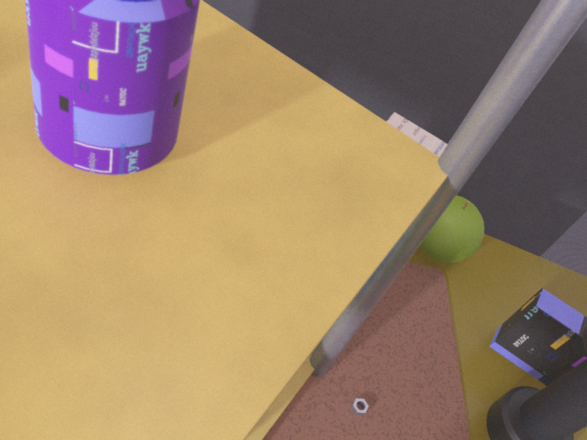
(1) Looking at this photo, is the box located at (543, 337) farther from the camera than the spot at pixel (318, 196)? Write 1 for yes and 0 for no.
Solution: 1
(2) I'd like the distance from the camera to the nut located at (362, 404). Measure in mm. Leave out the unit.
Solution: 518
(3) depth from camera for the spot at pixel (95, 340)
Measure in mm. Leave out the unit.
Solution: 214
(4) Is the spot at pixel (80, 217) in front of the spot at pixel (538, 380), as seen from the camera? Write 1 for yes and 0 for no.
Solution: 1
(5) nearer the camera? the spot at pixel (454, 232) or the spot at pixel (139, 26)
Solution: spot at pixel (139, 26)
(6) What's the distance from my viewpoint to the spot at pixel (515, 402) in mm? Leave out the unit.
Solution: 528
